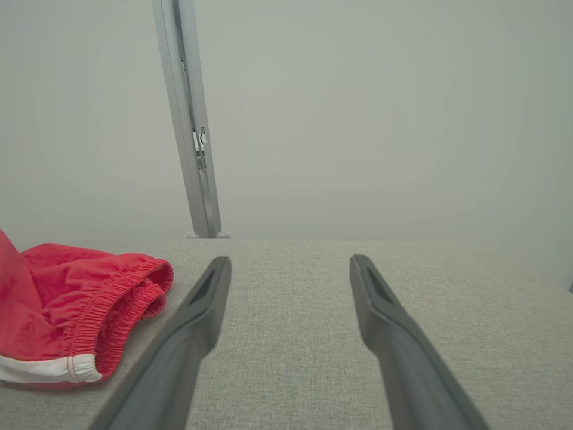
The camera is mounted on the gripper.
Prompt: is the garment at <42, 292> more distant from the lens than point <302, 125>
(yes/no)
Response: no

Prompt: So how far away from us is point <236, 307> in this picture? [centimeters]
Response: 28.8 cm

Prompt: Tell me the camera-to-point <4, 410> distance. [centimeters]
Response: 18.4 cm

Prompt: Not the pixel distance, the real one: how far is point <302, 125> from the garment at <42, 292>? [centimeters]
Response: 54.6 cm

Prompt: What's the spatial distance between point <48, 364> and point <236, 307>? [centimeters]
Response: 15.1 cm

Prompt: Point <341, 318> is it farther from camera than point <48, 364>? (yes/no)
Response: yes

